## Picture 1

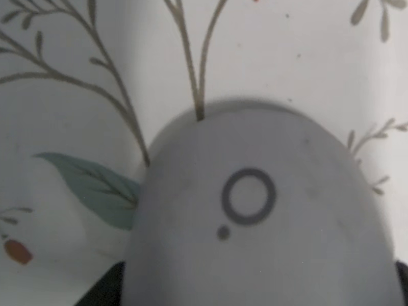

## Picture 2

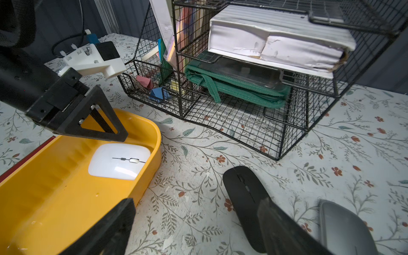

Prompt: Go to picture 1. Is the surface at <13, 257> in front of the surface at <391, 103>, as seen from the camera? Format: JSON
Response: {"answer": false}

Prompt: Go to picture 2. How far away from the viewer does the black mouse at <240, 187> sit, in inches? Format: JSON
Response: {"answer_in": 8.9}

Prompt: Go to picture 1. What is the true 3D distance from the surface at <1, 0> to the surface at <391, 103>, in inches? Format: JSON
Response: {"answer_in": 4.1}

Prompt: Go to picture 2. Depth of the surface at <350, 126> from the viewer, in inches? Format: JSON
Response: {"answer_in": 12.6}

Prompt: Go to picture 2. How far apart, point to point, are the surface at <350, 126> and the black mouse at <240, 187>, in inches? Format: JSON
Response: {"answer_in": 11.9}

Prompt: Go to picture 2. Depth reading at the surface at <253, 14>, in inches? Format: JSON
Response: {"answer_in": 7.9}

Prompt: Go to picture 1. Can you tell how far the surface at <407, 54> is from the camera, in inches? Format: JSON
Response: {"answer_in": 3.1}

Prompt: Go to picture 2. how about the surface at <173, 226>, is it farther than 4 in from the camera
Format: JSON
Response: {"answer": true}

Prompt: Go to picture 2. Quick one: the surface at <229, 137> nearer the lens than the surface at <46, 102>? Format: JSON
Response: {"answer": false}

